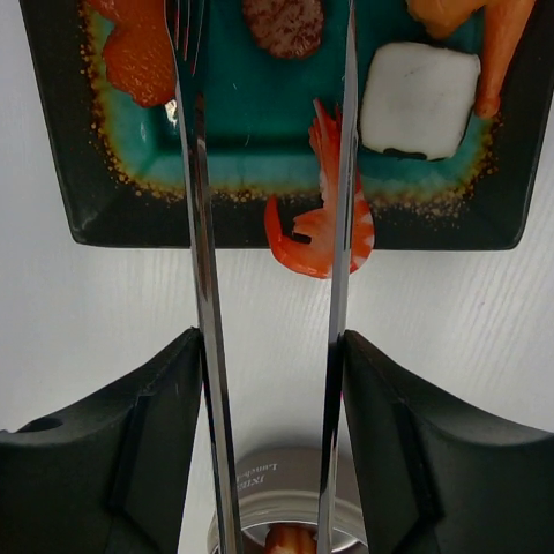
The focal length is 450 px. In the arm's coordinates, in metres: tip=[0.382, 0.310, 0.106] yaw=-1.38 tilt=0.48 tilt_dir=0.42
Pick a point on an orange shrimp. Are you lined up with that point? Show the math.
Orange shrimp: pixel (311, 259)
Going straight down, the gripper lands at: (287, 274)
Error right in the image ≈ 0.011 m
Error up in the image ≈ 0.008 m
Image right, in the arm's axes = (cos(yaw), sin(yaw)) = (cos(-1.38), sin(-1.38)) = (0.190, -0.982)
Image up, in the arm's axes = (-sin(yaw), cos(yaw)) = (0.982, 0.190)
Move = error right × image right + error up × image up = 0.011 × (0.190, -0.982) + 0.008 × (0.982, 0.190) = (0.010, -0.009) m
Goal = tip + move = (0.382, 0.310) + (0.010, -0.009) = (0.392, 0.301) m
Distance to move = √(0.010² + (-0.009)²) = 0.013 m
Lined up (within 0.02 m)? 0.013 < 0.02, so yes
